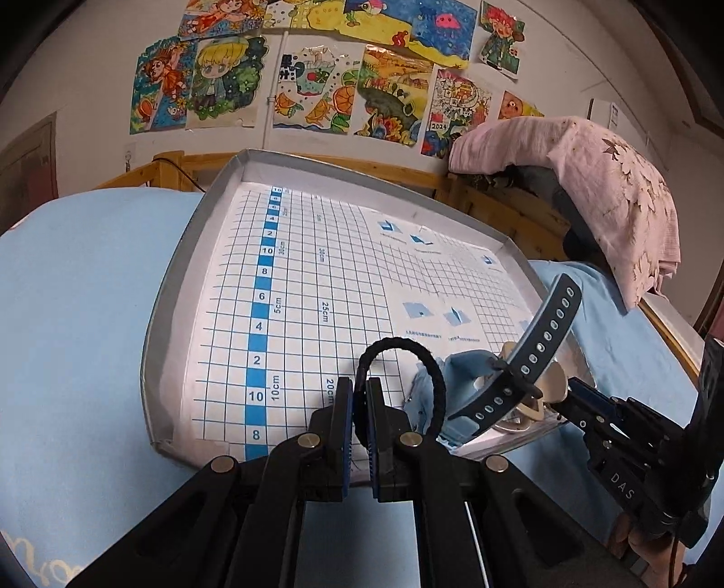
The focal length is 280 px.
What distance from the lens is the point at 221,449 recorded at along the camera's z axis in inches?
4.04

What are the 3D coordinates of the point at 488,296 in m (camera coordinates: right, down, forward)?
(0.132, -0.018, 0.260)

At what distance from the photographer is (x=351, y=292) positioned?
0.185 metres

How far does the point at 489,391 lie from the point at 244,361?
0.379ft

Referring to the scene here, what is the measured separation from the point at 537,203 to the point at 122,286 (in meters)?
0.869

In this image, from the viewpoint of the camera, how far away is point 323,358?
148 mm

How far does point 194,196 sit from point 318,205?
0.114 m

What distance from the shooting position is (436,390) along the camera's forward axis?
0.418ft

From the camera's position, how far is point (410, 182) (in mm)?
933

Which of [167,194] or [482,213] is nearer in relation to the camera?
[167,194]

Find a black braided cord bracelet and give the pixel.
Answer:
(423, 376)

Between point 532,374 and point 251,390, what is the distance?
12.7 cm

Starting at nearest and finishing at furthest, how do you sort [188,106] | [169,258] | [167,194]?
[169,258] < [167,194] < [188,106]

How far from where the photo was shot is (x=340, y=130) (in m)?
0.801

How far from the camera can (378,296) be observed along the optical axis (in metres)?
0.192

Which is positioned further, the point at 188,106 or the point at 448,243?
the point at 188,106

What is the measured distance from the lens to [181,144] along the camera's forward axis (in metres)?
0.684

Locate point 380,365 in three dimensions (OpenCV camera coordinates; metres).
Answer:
(0.013, 0.029, 0.157)
